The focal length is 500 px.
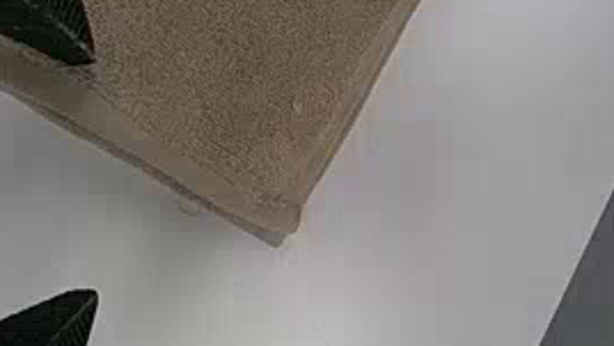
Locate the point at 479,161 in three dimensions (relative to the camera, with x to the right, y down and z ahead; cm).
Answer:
(10.6, -0.7, 31.2)

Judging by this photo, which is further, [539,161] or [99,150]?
[539,161]

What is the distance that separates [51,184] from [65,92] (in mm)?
52

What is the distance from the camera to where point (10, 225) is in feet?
0.688

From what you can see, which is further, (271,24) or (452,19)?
(452,19)

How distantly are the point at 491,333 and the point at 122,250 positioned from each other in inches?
9.52

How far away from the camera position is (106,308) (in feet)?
0.755

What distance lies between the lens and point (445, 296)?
0.312 meters

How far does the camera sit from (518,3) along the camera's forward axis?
12.24 inches

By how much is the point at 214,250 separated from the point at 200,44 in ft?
0.330

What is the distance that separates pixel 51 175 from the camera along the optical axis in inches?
8.44

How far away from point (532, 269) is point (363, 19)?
20.8 cm

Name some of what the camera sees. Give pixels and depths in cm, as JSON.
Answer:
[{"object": "textured brown cloth towel", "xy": [230, 40], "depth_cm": 22.6}]

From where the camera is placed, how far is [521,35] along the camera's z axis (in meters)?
0.314

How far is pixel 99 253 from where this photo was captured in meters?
0.226

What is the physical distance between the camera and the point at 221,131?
226 millimetres

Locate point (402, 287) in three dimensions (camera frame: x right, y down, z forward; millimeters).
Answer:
(56, 68, 299)
